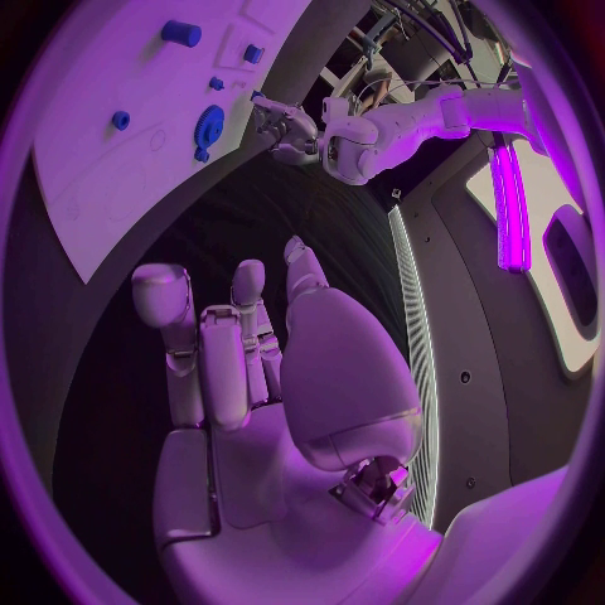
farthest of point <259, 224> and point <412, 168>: point <412, 168>
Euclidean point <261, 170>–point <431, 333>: 6.0 feet
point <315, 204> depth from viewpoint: 4.4 feet
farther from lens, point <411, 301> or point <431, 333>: point <411, 301>
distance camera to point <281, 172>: 4.1 feet
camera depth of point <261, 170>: 3.6 feet
